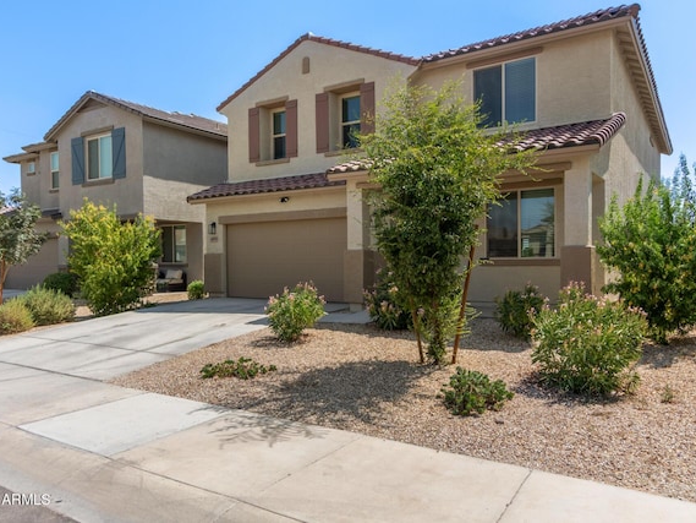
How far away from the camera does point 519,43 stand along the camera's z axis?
474 inches

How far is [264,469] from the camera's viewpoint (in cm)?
449

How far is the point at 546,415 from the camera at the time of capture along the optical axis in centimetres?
537

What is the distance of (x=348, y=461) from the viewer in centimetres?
460

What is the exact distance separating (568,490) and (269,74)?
49.2 feet

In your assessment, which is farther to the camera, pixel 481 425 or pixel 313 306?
pixel 313 306

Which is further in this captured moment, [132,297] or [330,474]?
[132,297]

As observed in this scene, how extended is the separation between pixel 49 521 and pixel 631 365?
6.77 m

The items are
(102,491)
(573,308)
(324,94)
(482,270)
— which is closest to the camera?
(102,491)

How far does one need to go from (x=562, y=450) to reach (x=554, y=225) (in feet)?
26.9

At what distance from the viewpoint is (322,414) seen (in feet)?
19.2

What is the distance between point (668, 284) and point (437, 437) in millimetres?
5145

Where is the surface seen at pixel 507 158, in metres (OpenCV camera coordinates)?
(2.08, -1.34, 6.88)

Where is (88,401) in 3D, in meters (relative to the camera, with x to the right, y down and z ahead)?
(-3.31, 1.78, 6.77)

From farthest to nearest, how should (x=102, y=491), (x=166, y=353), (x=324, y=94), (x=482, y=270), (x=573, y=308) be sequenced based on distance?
(x=324, y=94), (x=482, y=270), (x=166, y=353), (x=573, y=308), (x=102, y=491)

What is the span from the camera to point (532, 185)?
11908 mm

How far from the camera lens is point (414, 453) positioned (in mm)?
4731

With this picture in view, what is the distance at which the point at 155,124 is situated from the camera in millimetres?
18840

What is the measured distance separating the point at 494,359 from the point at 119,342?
282 inches

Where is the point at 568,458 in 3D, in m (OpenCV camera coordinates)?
(1.86, 1.66, 4.43)

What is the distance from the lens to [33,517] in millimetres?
3897

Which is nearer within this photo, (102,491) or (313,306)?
(102,491)

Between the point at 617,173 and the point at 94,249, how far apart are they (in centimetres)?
1350
